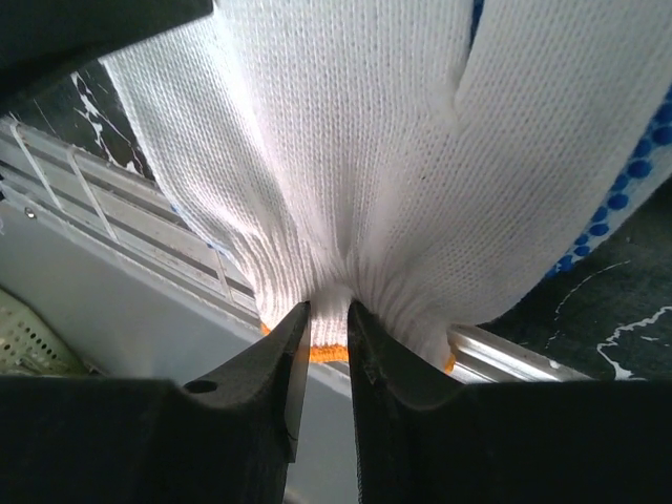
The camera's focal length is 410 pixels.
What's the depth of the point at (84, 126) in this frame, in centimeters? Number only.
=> 18.4
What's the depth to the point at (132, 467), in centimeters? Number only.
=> 2.9
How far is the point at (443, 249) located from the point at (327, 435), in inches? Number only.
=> 8.7
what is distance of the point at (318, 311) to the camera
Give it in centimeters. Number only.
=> 14.7
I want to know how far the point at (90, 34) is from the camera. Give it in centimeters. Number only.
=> 8.1
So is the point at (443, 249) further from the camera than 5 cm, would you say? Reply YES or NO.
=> YES
